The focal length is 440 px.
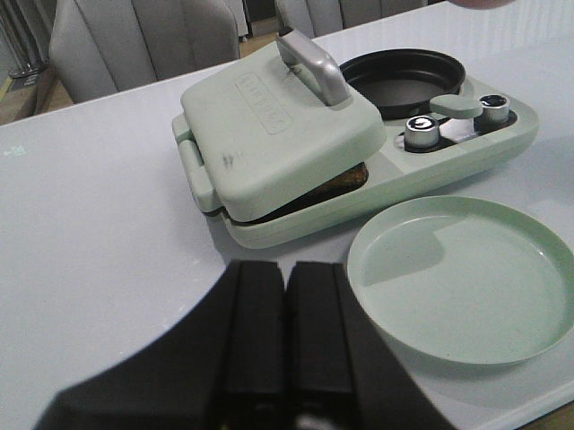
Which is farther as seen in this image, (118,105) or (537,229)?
(118,105)

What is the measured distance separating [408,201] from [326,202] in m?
0.09

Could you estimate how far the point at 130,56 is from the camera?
125.3 centimetres

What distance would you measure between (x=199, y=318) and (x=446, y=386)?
28.8 centimetres

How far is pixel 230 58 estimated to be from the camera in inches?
48.40

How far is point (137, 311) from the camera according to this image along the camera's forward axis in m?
0.42

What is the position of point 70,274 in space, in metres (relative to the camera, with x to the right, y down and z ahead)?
(-0.231, 0.084, 0.471)

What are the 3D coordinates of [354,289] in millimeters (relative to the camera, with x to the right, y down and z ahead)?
(57, 81, 378)

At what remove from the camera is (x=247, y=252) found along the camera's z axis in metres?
0.45

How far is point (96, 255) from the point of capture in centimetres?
48.8

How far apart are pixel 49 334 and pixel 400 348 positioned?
1.034ft

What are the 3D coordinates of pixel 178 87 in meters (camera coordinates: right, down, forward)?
(-0.208, -0.205, 0.837)

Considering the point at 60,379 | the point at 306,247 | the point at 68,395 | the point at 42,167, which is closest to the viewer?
the point at 68,395

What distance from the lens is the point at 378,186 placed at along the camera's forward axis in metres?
0.42

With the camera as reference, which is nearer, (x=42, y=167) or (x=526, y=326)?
(x=526, y=326)

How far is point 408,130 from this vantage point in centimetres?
44.6

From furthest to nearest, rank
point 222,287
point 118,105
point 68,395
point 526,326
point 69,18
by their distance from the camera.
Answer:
point 69,18, point 118,105, point 526,326, point 222,287, point 68,395

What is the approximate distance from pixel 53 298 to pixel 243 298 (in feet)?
1.40

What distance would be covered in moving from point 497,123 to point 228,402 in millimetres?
466

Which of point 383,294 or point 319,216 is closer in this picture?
point 383,294

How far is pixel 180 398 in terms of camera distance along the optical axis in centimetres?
6.1

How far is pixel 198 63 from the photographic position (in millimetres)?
1272

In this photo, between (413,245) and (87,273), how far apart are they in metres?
0.34
